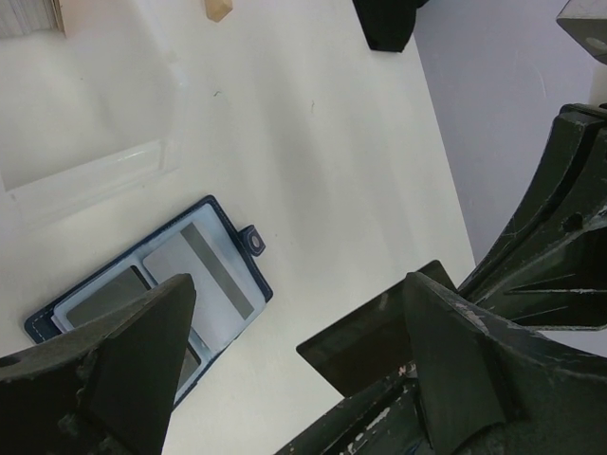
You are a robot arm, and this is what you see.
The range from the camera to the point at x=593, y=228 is 0.18 m.
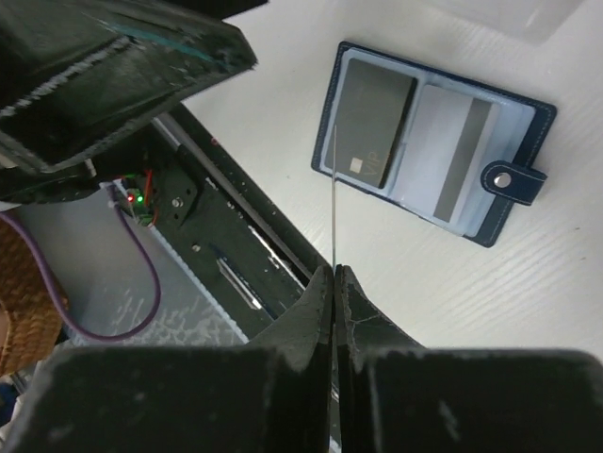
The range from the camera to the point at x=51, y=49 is 0.13 m.
